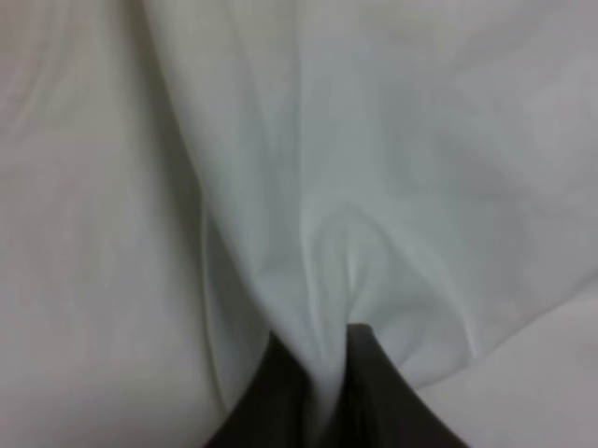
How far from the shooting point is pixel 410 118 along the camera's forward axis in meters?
0.16

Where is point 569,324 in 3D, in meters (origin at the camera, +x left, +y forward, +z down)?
(-0.085, 0.177, 0.030)

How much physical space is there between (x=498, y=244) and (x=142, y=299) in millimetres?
105

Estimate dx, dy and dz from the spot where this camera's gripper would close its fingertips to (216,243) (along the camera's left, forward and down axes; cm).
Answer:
(2.5, 2.5, -2.7)

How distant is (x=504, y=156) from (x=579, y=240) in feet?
0.12

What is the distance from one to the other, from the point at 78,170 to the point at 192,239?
0.03 meters

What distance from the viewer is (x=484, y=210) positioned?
0.17 metres

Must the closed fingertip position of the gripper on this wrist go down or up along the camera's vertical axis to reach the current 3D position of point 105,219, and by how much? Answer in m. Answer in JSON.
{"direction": "up", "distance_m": 0.033}

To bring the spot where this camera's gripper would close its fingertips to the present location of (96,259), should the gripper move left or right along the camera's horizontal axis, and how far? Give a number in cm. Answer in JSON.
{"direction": "left", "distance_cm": 5.2}

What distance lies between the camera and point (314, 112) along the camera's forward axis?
0.16m

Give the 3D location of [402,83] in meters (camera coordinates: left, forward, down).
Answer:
(-0.030, 0.161, -0.041)

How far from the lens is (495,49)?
0.536 feet

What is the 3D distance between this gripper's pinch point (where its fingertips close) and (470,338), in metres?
0.07

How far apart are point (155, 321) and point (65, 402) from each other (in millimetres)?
27

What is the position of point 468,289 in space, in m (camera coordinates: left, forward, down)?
(-0.051, 0.169, 0.019)

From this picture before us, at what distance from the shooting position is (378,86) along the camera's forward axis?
0.16m

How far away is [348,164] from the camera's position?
6.32 inches

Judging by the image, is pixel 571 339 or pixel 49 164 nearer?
pixel 49 164

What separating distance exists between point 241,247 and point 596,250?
11.2cm

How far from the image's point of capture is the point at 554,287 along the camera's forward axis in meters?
0.17

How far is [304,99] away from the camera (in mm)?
157

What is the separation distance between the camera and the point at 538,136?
0.557 ft
